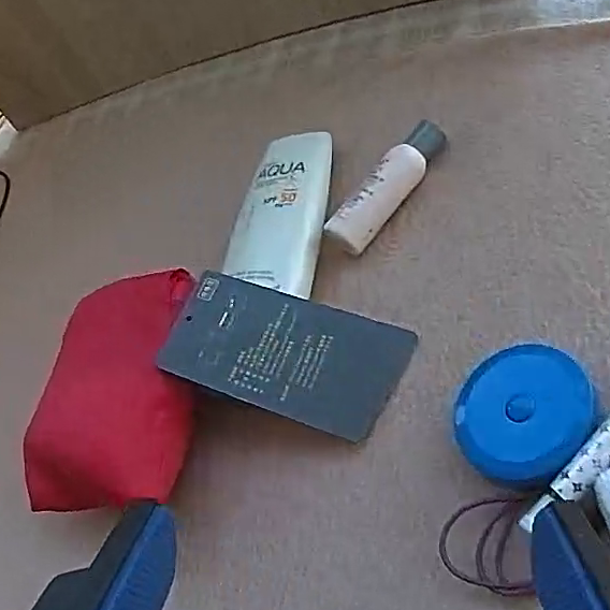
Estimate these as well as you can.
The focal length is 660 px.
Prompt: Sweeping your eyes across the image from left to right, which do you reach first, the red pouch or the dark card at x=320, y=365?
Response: the red pouch

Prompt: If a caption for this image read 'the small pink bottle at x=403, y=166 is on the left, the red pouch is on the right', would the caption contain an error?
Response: yes

